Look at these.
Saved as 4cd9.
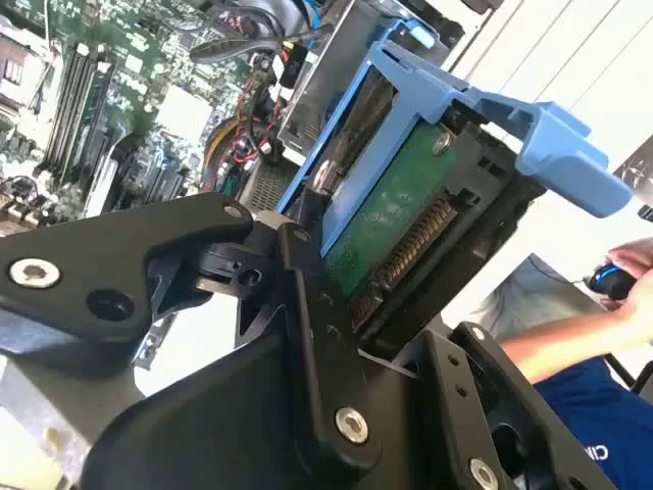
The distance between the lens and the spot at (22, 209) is 18 inches.
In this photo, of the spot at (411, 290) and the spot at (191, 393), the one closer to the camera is the spot at (191, 393).
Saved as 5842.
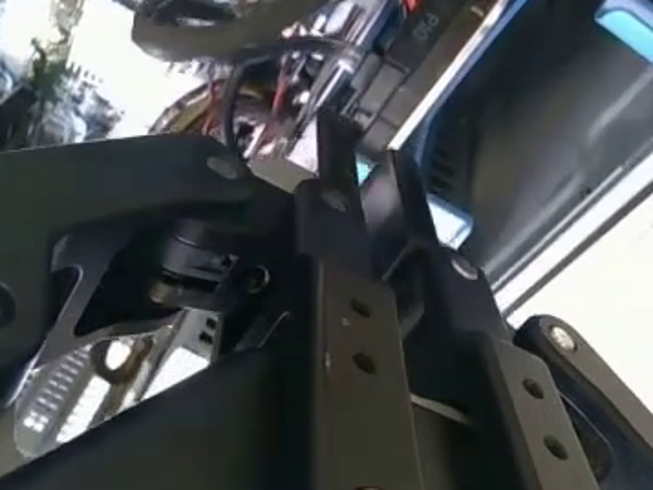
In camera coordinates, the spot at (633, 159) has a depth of 7 inches.
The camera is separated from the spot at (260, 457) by 3 inches.
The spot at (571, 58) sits 9 inches from the camera.
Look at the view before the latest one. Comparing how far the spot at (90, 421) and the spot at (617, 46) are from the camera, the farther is the spot at (617, 46).
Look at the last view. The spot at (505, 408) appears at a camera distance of 3 inches.
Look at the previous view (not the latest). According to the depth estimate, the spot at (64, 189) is 17 inches from the camera.
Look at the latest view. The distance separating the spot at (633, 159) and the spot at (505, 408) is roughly 4 inches.
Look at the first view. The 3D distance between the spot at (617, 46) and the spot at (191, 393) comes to 20 inches.
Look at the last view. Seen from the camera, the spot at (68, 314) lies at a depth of 4 inches.
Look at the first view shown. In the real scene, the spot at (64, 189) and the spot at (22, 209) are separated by 2 inches, point to point.
